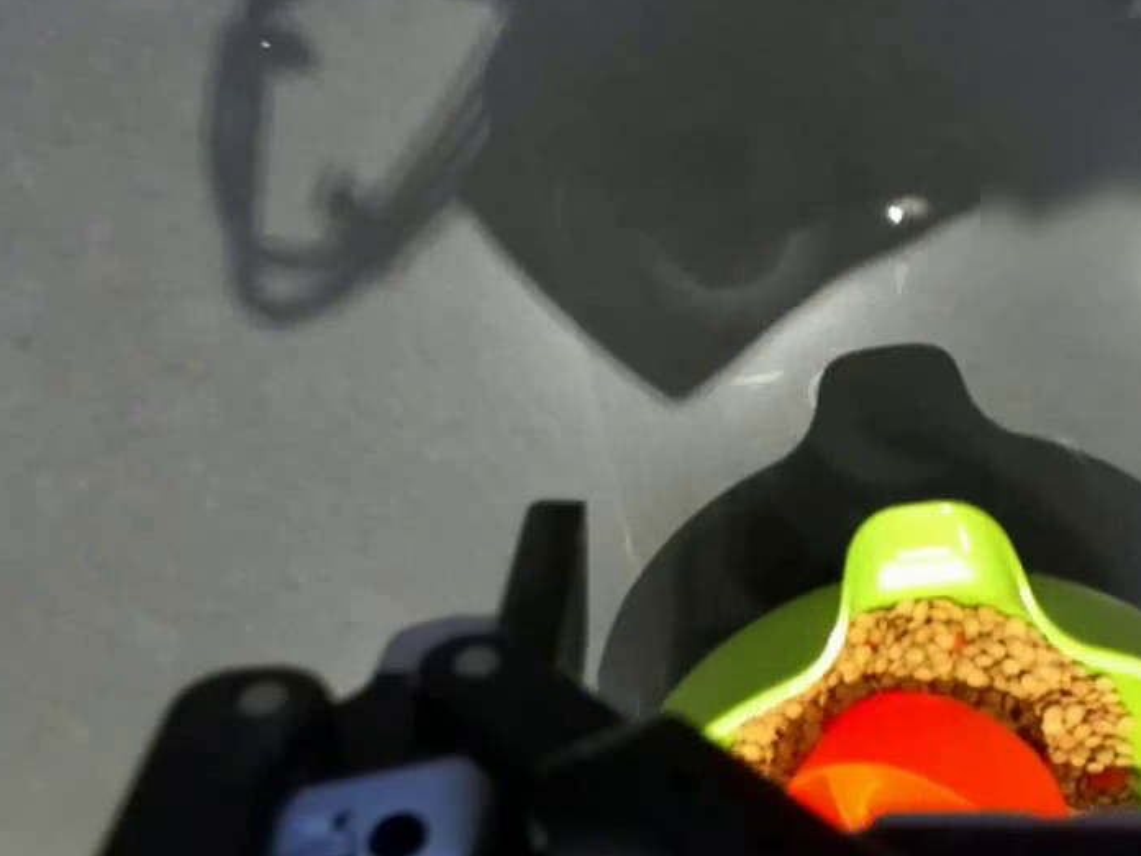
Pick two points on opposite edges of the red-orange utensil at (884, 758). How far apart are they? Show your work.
True size: about 6.2 cm
Endpoints: (797, 765), (1034, 748)
Apparent size = sqrt((1034 - 797)^2 + (765 - 748)^2) = 238 px
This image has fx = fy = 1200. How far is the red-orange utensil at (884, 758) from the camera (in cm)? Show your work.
Depth = focal length * true size / apparent size = 1200 * 6.2 / 238 = 31.3 cm
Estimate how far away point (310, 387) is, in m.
0.33
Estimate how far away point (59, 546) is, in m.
0.35
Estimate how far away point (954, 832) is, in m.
0.10
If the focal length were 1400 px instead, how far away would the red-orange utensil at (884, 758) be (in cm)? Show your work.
Depth = focal length * true size / apparent size = 1400 * 6.2 / 238 = 36.5 cm
